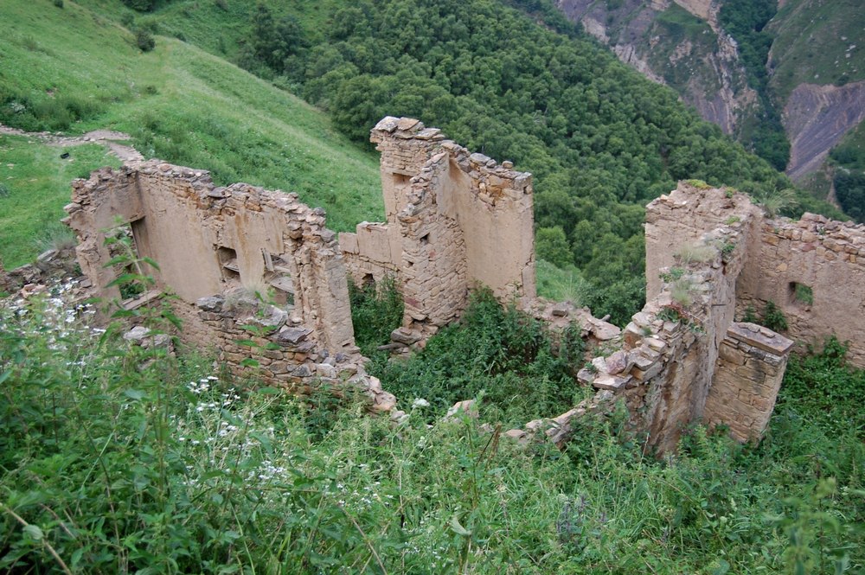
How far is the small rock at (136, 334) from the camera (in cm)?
686.9
